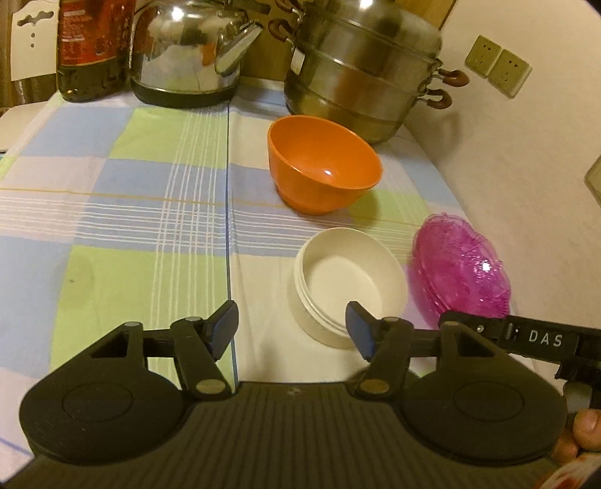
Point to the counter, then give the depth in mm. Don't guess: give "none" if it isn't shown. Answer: (150, 211), 296 millimetres
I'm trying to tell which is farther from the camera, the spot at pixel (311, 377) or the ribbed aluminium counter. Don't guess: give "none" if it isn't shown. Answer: none
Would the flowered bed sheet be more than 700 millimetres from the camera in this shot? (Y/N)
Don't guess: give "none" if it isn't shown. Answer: none
